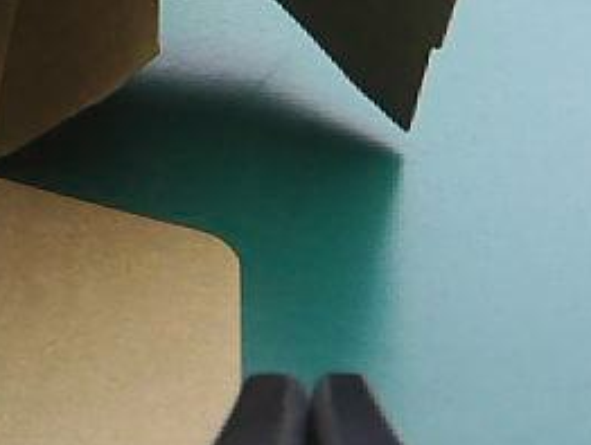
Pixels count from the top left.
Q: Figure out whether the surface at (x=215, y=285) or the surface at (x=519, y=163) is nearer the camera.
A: The surface at (x=215, y=285).
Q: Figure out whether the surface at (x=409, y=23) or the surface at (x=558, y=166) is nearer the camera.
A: The surface at (x=409, y=23).
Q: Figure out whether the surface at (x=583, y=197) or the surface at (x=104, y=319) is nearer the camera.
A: The surface at (x=104, y=319).
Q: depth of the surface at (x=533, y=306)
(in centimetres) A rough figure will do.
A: 37 cm.
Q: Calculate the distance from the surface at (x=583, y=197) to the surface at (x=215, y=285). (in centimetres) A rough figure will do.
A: 15 cm.
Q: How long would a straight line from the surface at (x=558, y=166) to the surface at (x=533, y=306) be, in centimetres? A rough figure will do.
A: 8 cm.
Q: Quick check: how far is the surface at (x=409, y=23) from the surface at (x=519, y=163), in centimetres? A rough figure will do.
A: 9 cm.
